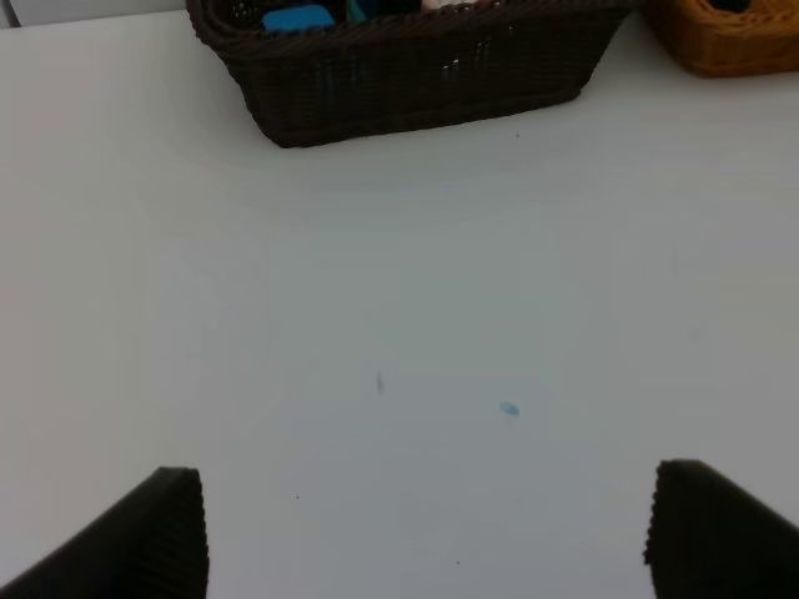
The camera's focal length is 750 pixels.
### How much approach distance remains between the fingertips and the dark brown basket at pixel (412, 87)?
Around 0.427 m to go.

